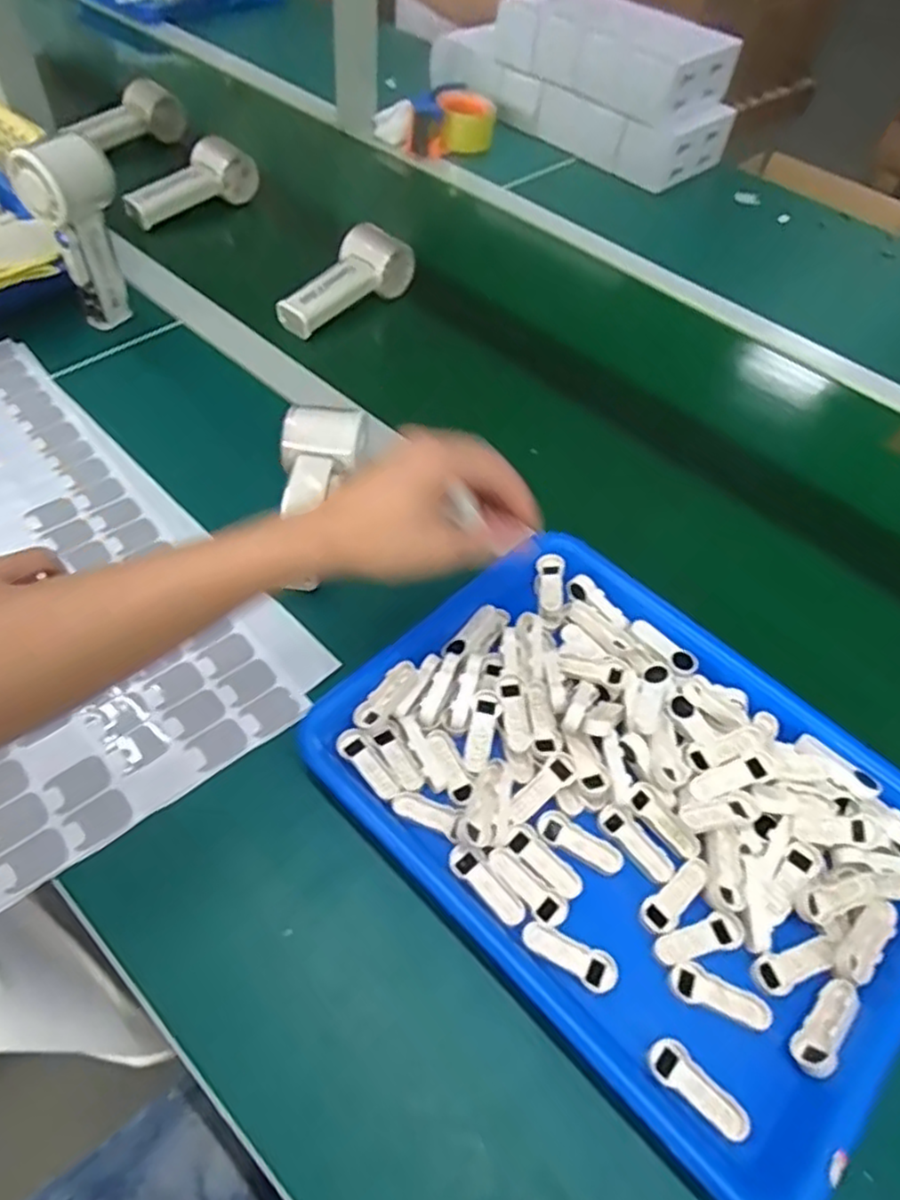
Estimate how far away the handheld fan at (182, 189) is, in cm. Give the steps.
Edge pixels: (122, 198), (255, 162)
Actual span ≈ 16.5 cm
Span in the image = sqrt((255 - 122)^2 + (198 - 162)^2) = 138 px
Focal length ≈ 710 px
Distance from the camera = focal length * actual span / span in the image = 710 * 16.5 / 138 = 84.9 cm
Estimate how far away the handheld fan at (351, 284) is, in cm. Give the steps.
Edge pixels: (299, 339), (399, 239)
Actual span ≈ 14.7 cm
Span in the image = sqrt((399 - 299)^2 + (339 - 239)^2) = 141 px
Distance from the camera = focal length * actual span / span in the image = 710 * 14.7 / 141 = 74.0 cm
